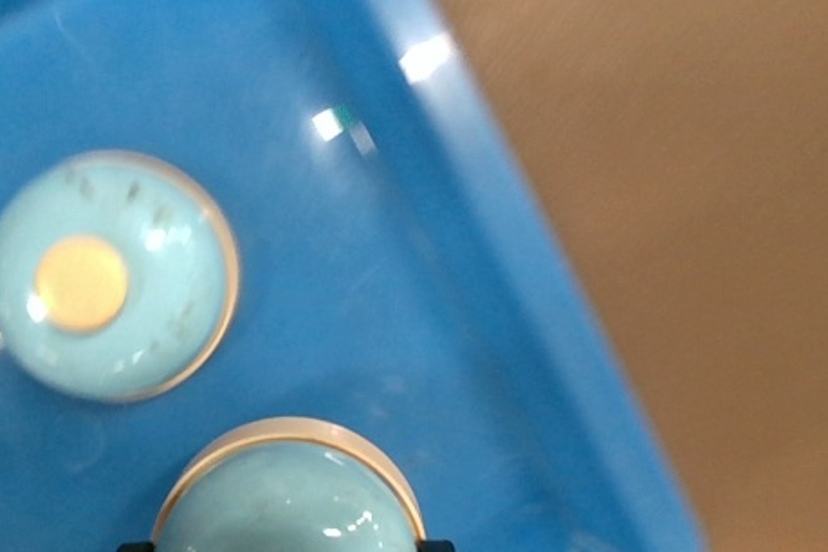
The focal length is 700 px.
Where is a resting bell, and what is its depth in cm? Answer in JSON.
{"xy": [110, 278], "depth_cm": 15.6}
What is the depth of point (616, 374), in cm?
17.7
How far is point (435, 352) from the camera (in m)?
0.205
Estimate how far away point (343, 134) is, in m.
0.199
